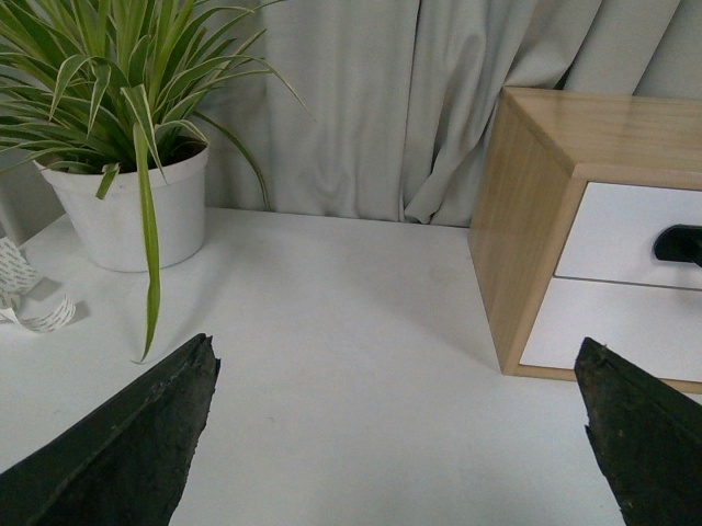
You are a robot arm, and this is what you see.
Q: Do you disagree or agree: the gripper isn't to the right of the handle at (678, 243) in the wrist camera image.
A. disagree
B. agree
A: B
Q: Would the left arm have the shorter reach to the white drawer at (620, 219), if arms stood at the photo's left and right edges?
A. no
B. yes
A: A
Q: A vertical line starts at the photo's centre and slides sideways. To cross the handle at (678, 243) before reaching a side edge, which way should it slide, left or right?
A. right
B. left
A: A
